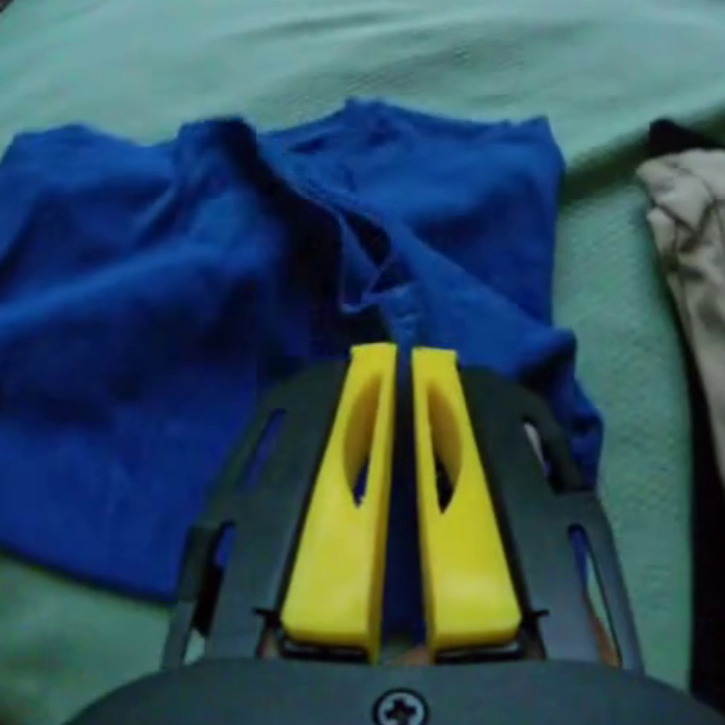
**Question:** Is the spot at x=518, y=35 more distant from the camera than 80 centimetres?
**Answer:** no

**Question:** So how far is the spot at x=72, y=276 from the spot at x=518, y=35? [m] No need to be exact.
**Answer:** 0.44 metres

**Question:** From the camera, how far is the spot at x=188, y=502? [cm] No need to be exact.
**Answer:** 24 centimetres

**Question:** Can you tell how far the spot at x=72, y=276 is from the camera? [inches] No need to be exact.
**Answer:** 11 inches

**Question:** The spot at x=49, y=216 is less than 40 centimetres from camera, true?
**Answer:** yes

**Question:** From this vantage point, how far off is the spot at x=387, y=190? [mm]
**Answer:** 287 millimetres

